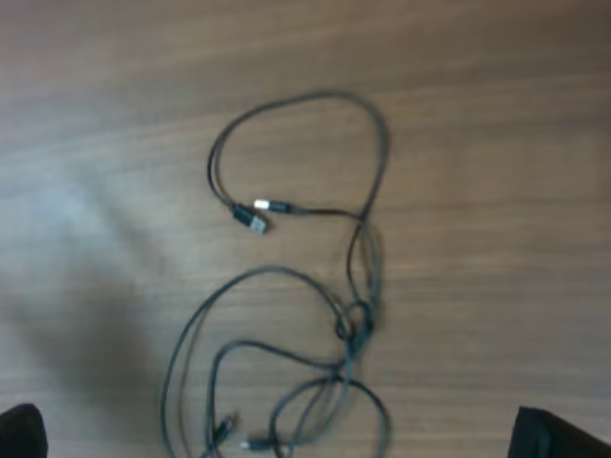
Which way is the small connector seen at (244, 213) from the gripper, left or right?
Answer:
left
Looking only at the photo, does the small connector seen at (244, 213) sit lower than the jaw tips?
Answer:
no
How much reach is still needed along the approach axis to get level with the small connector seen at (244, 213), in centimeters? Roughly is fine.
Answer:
31 centimeters
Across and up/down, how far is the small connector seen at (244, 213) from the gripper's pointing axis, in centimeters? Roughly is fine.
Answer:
left by 3 centimeters, down by 7 centimeters
